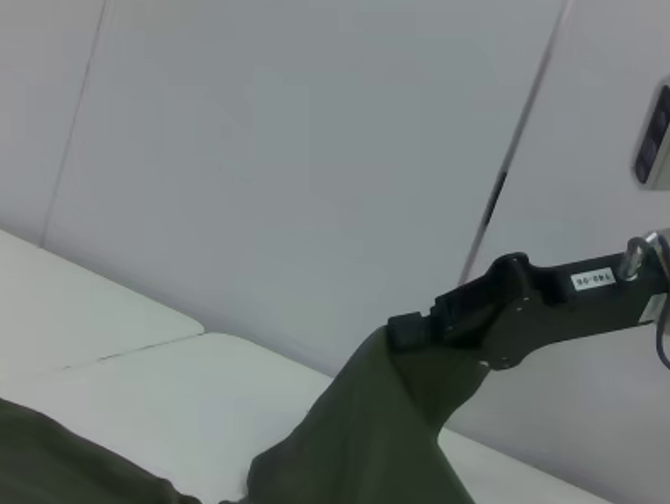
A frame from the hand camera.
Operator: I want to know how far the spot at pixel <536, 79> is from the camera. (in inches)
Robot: 31
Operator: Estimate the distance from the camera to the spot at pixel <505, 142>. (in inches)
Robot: 31
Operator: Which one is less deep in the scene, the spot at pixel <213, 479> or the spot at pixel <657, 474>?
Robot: spot at pixel <213, 479>
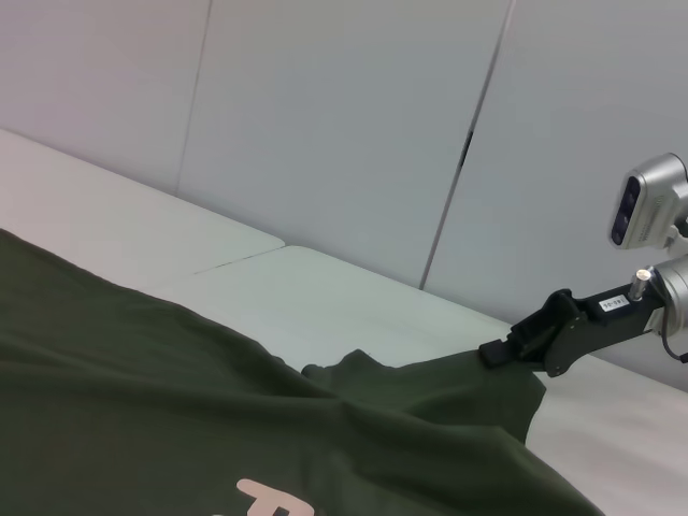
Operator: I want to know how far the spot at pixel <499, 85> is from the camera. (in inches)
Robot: 29
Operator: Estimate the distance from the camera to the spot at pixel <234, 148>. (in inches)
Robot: 35
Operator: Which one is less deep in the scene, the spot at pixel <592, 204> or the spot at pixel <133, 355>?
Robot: spot at pixel <133, 355>
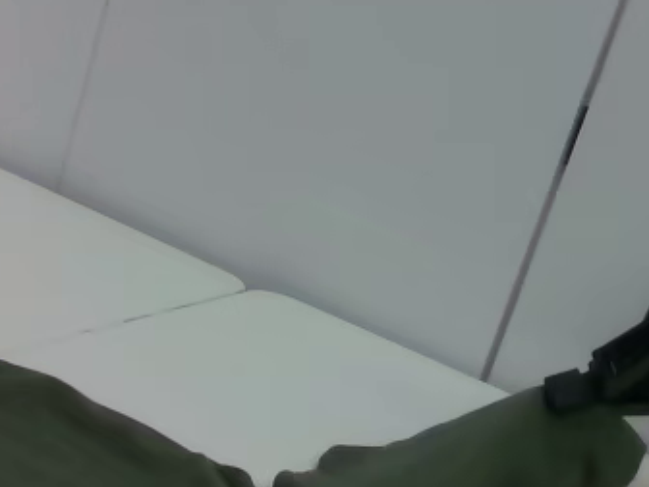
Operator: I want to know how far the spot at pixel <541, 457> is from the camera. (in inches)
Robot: 22
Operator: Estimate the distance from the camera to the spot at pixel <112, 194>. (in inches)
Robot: 37
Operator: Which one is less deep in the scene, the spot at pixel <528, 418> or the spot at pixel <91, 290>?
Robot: spot at pixel <528, 418>
